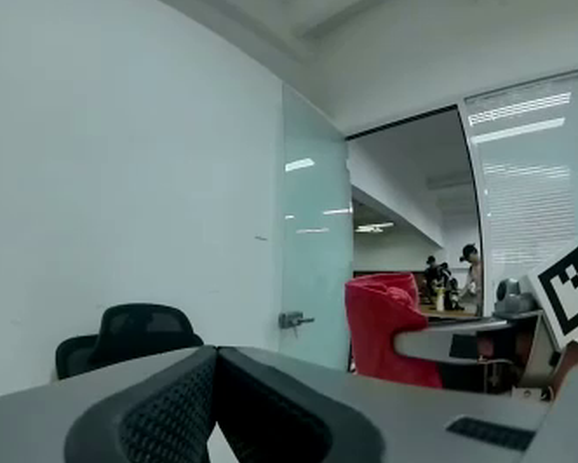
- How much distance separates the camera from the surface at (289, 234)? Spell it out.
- one hundred fifty-two centimetres
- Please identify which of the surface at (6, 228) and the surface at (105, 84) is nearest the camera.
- the surface at (6, 228)
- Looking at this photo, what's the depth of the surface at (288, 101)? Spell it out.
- one hundred sixty-nine centimetres
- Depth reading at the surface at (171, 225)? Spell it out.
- ninety-six centimetres
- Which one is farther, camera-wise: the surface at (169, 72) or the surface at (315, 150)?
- the surface at (315, 150)
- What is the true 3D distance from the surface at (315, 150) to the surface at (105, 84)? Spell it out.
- one hundred forty-one centimetres
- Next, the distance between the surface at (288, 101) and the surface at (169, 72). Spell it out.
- eighty-nine centimetres
